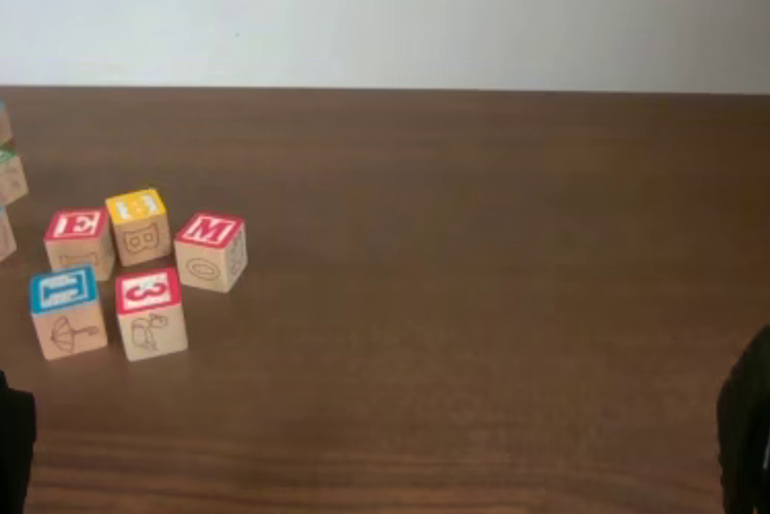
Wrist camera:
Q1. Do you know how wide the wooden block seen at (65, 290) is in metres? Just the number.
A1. 0.030

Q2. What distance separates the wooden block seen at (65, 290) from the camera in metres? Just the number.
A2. 0.329

